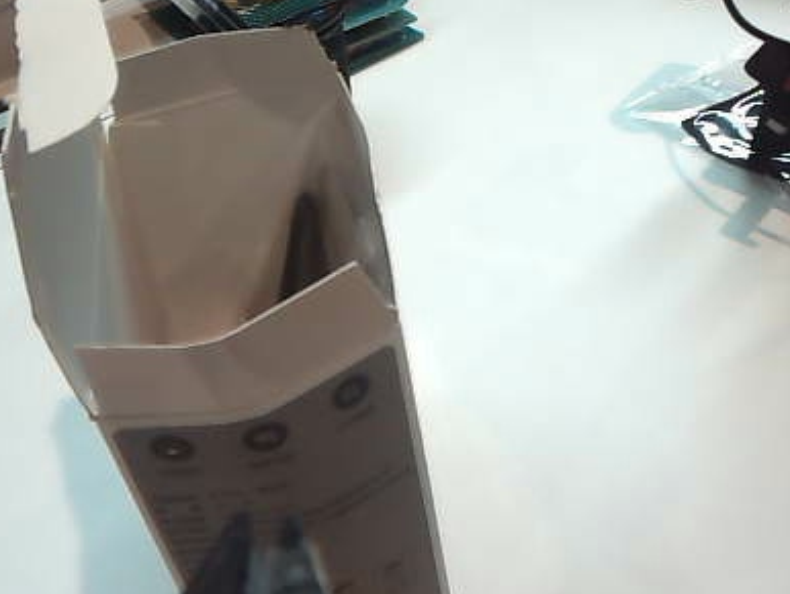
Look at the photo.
Prompt: What's the distance from the claw tips to the mask box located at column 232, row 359?
Response: 11.2 cm

